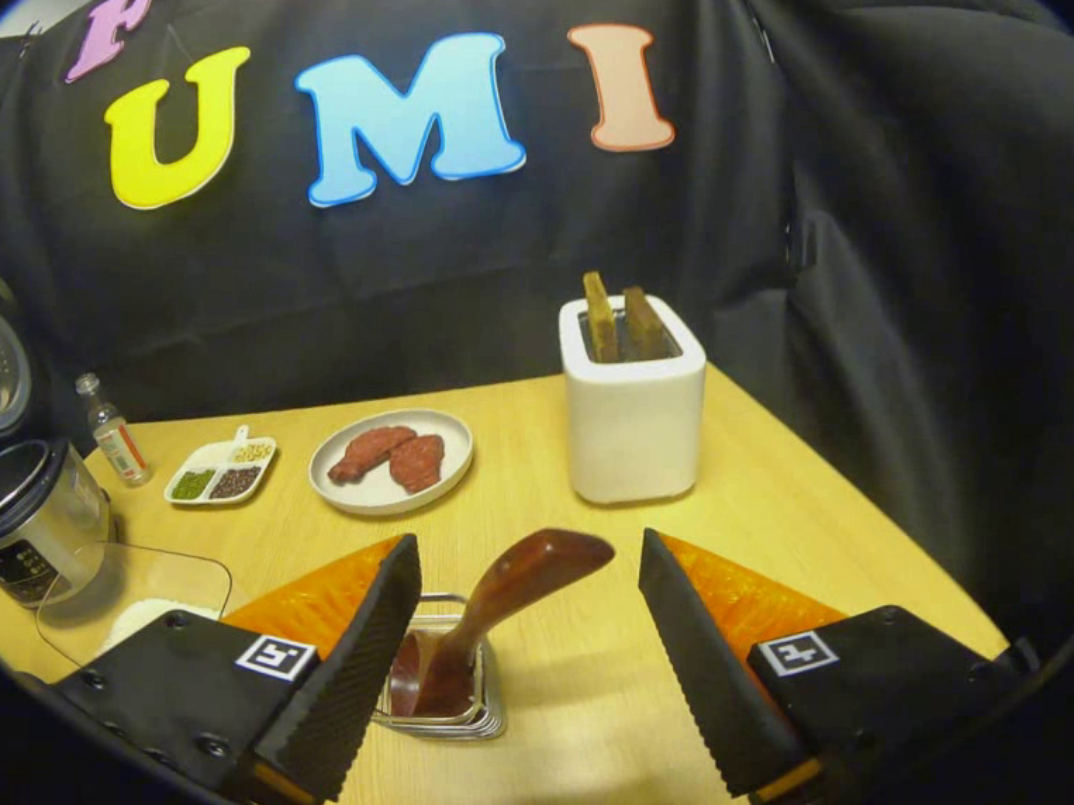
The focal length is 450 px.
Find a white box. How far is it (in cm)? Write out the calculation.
Position in the image: (634, 398)
Edge pixels: (567, 403), (703, 392)
Size in the image = √((703 - 567)² + (403 - 392)²) = 136 px
True size ≈ 11.0 cm
Distance from the camera = focal length × true size / size in the image = 450 × 11.0 / 136 = 36.4 cm
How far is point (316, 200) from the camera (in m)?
0.61
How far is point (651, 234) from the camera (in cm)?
73.8
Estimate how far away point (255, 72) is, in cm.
51.2
